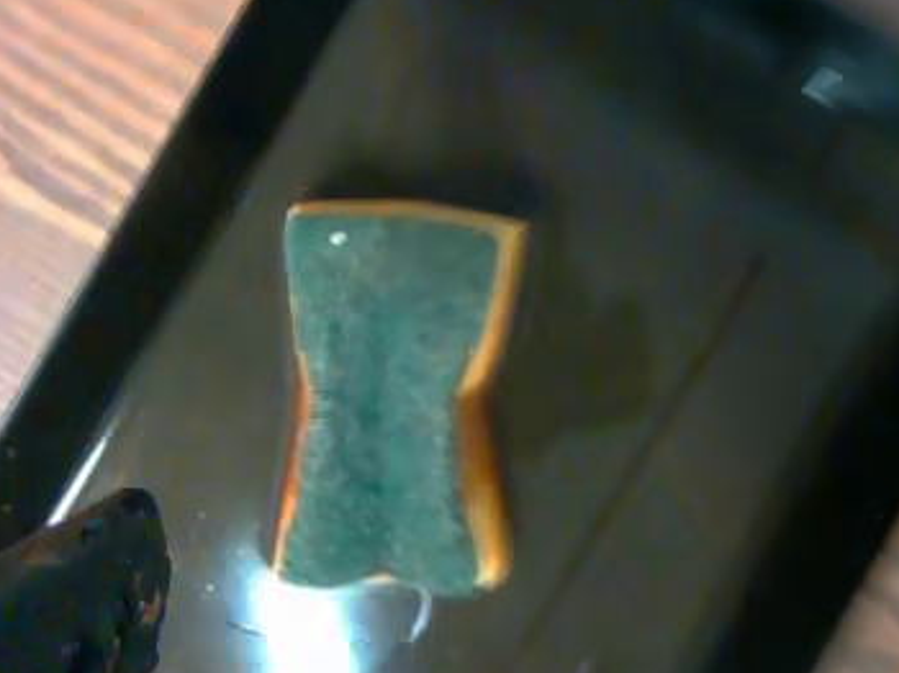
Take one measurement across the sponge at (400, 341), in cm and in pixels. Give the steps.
Physical size: about 9.0 cm
Opposite edges: (389, 581), (407, 199)
Apparent size = sqrt((407 - 389)^2 + (581 - 199)^2) = 382 px
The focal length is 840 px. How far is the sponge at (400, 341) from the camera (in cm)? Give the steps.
Depth = focal length * physical size / apparent size = 840 * 9.0 / 382 = 19.8 cm
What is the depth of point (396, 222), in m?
0.191
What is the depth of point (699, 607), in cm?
22.7
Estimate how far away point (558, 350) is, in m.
0.223
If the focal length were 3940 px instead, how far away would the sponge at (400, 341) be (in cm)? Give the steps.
Depth = focal length * physical size / apparent size = 3940 * 9.0 / 382 = 92.8 cm
